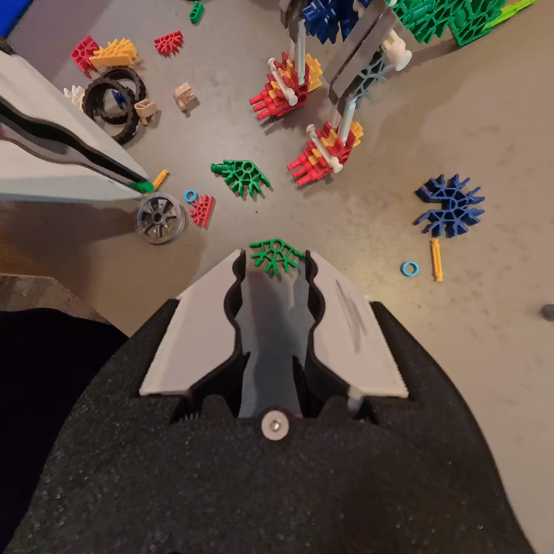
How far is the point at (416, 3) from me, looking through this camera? 4.5 inches
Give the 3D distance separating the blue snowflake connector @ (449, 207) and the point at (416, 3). 4.0 inches
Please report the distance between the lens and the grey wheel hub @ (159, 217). 6.9 inches
